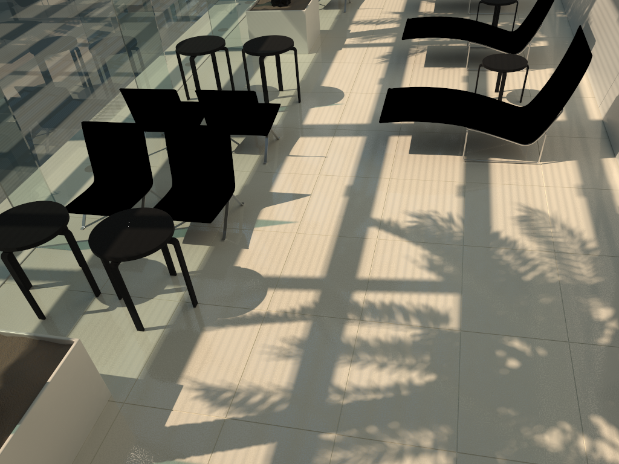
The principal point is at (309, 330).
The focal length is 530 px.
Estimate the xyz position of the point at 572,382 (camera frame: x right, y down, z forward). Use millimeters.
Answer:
(1925, 386, 3853)

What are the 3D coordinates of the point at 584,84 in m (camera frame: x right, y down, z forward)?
(3.78, -3.38, 7.26)

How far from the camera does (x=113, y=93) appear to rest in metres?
6.52

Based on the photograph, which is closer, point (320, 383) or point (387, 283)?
point (320, 383)

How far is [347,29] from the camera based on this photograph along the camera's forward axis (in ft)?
31.2

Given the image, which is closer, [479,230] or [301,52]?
[479,230]

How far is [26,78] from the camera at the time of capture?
5131 millimetres

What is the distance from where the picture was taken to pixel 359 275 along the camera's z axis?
484cm

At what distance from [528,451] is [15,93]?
5457 millimetres

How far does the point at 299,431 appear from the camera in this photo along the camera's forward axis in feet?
12.2

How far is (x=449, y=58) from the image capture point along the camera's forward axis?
8.24 meters

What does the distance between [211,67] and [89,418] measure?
695 cm

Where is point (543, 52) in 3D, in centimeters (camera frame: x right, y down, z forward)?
(361, -430, 815)

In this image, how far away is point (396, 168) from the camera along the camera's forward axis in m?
6.08

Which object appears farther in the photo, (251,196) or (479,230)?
(251,196)

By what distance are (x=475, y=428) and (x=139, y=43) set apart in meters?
6.13

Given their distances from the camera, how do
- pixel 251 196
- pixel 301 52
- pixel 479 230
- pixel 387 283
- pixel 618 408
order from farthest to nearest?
1. pixel 301 52
2. pixel 251 196
3. pixel 479 230
4. pixel 387 283
5. pixel 618 408

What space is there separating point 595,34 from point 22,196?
309 inches

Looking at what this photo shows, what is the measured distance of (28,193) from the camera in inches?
196

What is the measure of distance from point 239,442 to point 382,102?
557 centimetres

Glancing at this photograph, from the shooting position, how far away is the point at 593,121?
21.4 ft

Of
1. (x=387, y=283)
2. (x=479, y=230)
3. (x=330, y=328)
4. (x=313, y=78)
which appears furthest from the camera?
(x=313, y=78)

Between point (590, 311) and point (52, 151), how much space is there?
5473 millimetres
